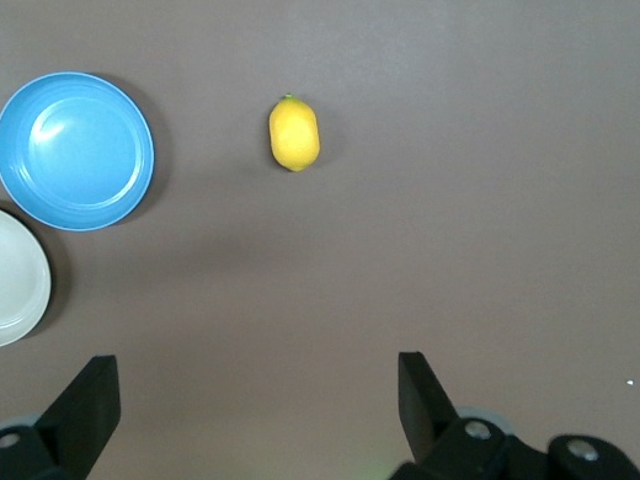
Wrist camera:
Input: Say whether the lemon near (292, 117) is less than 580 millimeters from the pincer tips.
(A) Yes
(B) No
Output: A
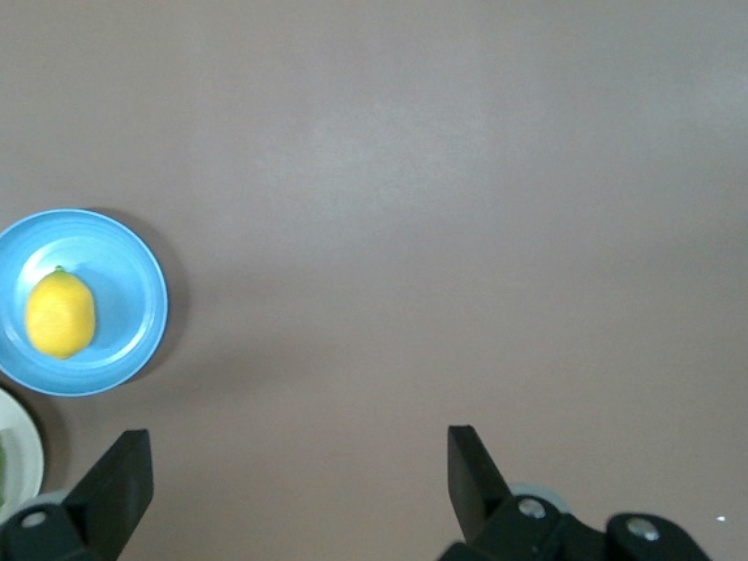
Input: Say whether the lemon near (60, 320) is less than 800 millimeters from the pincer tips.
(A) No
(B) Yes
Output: B
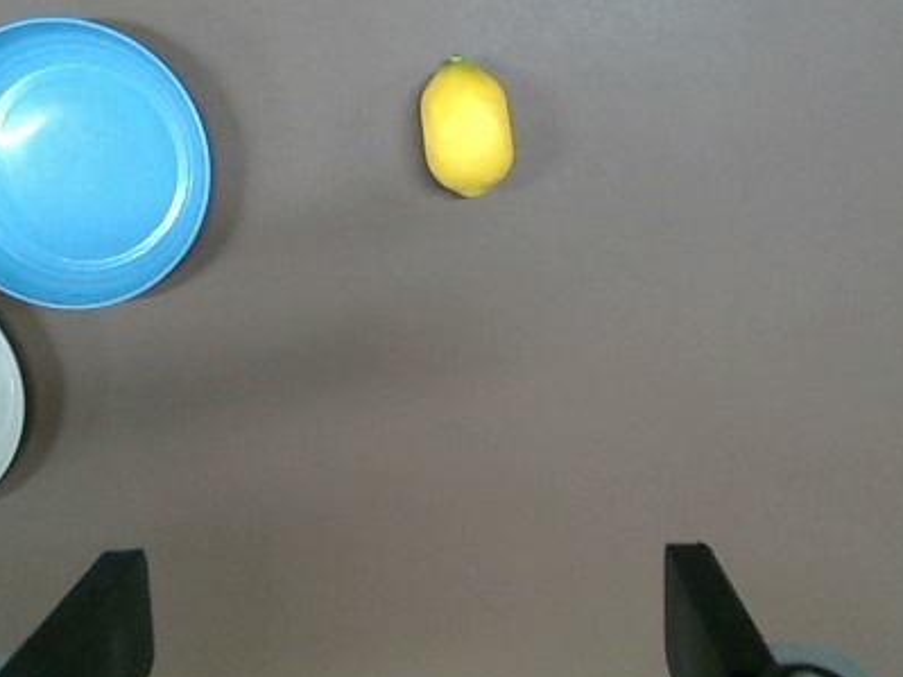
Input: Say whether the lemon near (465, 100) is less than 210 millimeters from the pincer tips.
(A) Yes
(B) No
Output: B
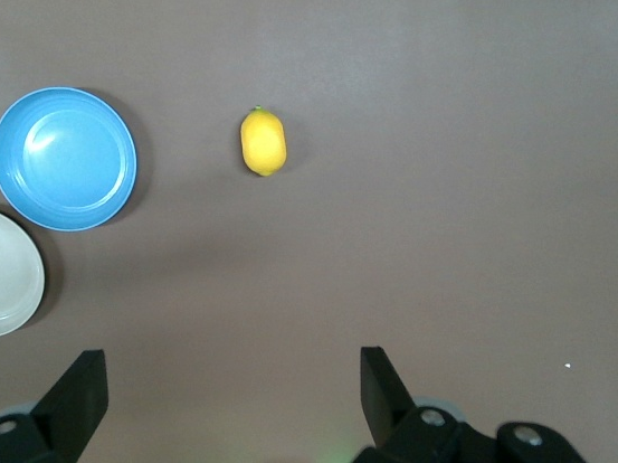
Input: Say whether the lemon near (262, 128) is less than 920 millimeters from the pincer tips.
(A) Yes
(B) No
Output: A
